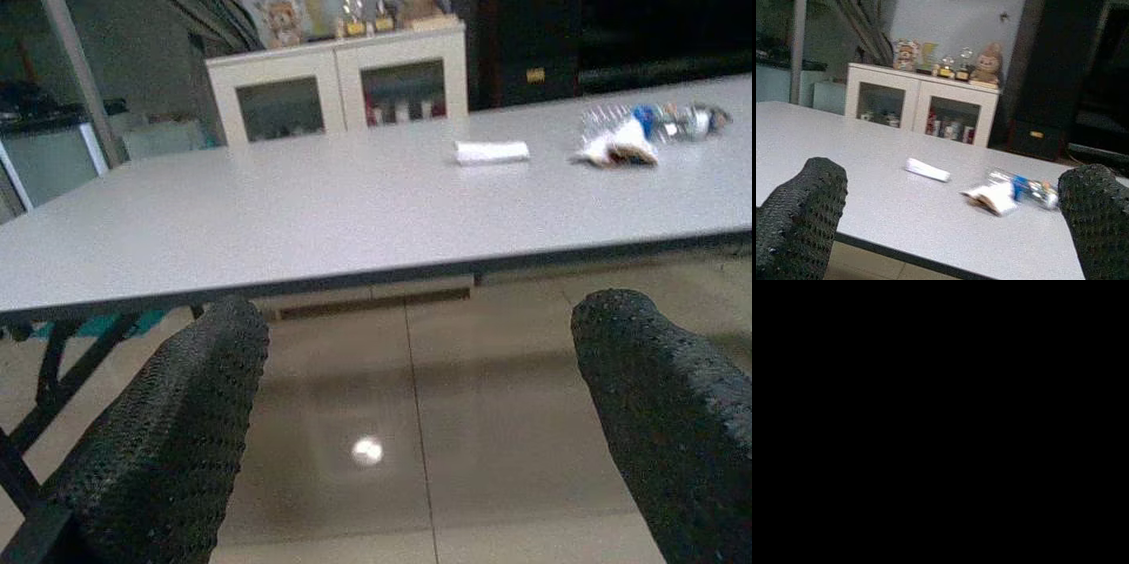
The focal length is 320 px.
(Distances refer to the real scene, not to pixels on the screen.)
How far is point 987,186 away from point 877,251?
0.324 m

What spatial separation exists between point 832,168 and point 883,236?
1.235 feet

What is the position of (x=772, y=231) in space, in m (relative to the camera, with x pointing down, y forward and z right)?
(0.018, 0.061, -0.034)

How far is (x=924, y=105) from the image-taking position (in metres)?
1.472

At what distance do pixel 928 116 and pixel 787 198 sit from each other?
1.434 metres

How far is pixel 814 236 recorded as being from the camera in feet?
0.246

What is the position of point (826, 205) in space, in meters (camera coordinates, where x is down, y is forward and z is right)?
(0.017, 0.082, -0.030)

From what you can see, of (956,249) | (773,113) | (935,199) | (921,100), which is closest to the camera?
(956,249)

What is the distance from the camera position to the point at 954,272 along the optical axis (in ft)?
1.335

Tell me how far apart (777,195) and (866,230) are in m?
0.397

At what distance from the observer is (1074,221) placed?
97 millimetres

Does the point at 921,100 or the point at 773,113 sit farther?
the point at 921,100

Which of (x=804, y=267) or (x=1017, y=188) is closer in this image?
(x=804, y=267)

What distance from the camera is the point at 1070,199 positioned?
100 mm

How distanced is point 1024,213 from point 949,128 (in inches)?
37.46

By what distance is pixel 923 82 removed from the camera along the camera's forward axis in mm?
1450

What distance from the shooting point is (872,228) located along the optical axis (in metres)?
0.452

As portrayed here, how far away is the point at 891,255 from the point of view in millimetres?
418

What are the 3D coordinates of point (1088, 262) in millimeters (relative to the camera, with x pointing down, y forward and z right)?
(34, 88, 40)

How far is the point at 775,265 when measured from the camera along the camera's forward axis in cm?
5.8

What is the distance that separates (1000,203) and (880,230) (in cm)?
23.5

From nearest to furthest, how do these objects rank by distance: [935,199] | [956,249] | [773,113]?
[956,249]
[935,199]
[773,113]

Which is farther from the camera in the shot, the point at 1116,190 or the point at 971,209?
the point at 971,209
